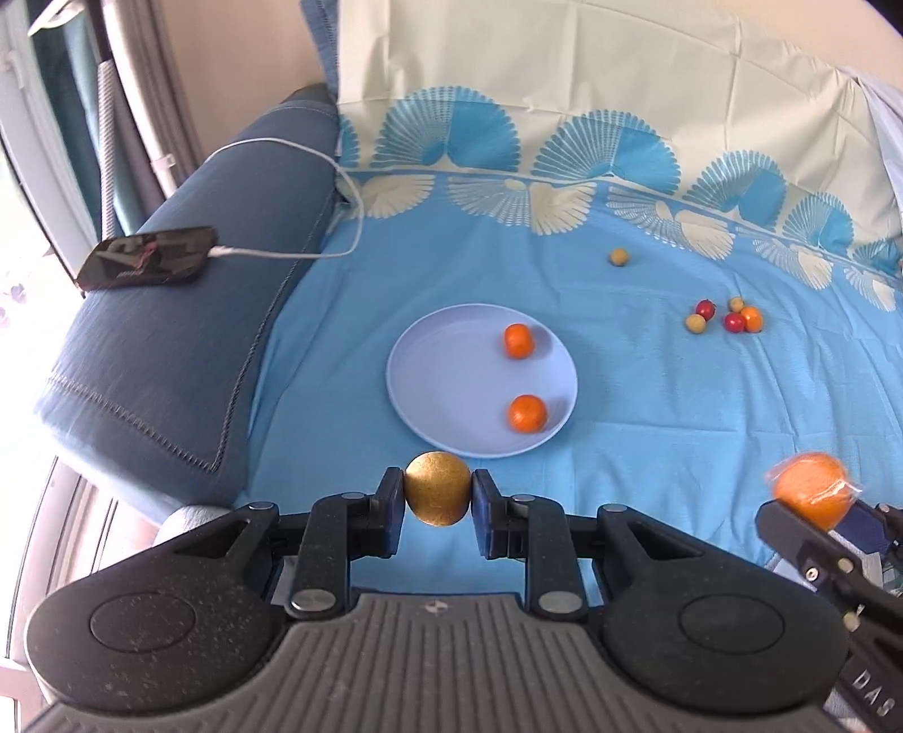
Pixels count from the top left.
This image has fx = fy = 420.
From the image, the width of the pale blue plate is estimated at 20 cm.
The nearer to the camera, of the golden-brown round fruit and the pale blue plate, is the golden-brown round fruit.
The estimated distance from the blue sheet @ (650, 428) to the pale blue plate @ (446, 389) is 23 cm.
